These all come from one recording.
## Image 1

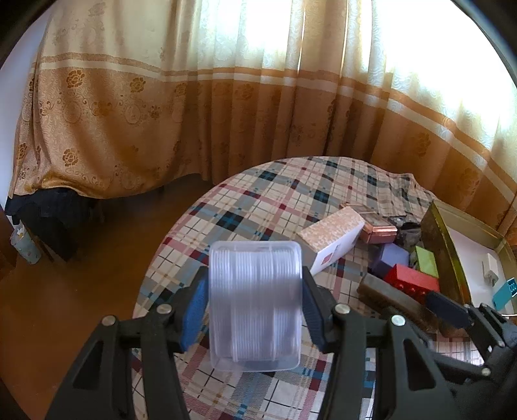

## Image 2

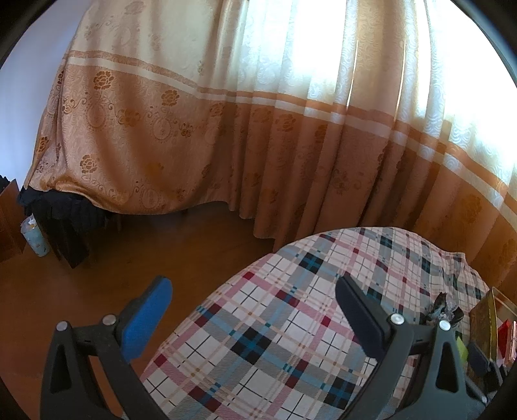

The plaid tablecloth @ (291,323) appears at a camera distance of 142 mm.
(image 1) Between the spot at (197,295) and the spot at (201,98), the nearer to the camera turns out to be the spot at (197,295).
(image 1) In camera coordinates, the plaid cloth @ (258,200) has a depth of 237 mm.
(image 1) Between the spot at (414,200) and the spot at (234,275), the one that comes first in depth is the spot at (234,275).
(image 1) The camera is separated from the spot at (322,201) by 254 mm.
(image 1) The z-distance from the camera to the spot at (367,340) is 62 mm.
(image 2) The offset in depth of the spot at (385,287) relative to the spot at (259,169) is -740 mm.
